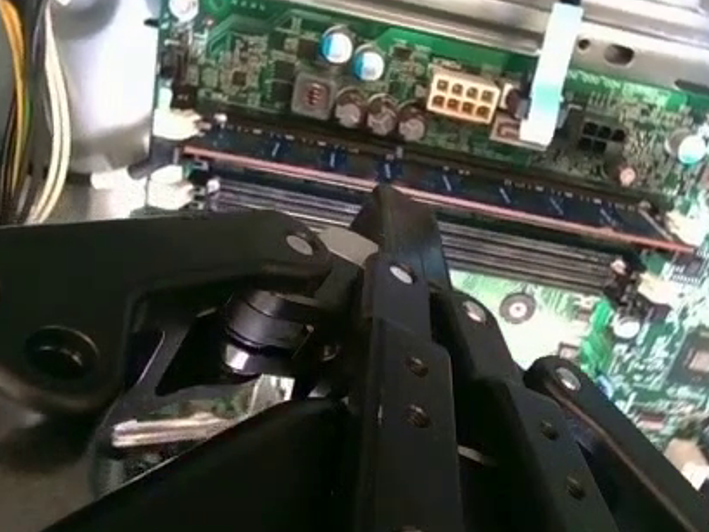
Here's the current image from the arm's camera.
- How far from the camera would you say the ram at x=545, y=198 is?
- I'd estimate 0.189 metres.
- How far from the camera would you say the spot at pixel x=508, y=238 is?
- I'd estimate 0.210 metres.
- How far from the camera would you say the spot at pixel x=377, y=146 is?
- I'd estimate 0.195 metres.
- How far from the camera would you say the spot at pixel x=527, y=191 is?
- I'd estimate 0.190 metres.
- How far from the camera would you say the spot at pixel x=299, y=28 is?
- I'd estimate 0.188 metres.
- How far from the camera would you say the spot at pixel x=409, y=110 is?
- I'd estimate 0.190 metres.
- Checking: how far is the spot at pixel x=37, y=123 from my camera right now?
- The camera is 0.200 metres from the spot at pixel x=37, y=123.
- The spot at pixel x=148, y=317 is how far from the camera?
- About 0.087 metres.
